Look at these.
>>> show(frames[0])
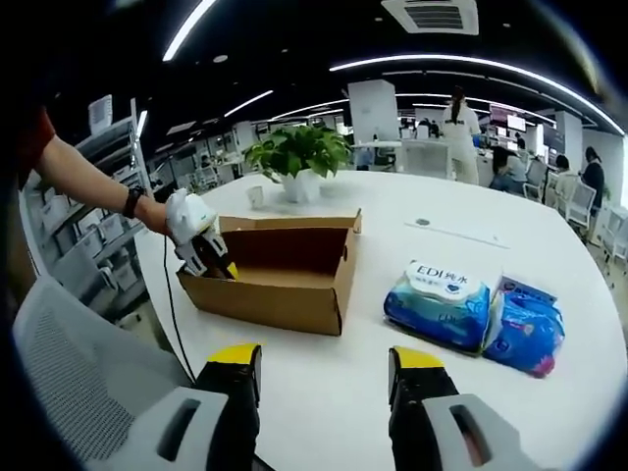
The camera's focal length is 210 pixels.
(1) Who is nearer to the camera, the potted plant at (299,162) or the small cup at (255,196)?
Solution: potted plant
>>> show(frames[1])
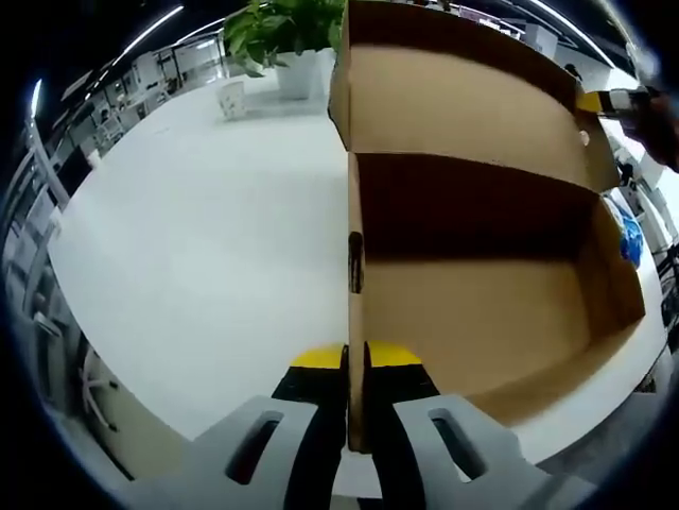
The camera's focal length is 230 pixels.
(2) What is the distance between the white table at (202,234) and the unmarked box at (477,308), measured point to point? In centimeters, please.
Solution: 28.6
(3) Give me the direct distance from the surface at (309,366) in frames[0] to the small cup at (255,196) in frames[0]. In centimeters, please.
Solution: 70.3
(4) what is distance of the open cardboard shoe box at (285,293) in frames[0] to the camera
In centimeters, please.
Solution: 24.3
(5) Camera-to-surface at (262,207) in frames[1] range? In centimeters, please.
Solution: 23.4
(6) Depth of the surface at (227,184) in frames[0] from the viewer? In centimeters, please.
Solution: 154.1
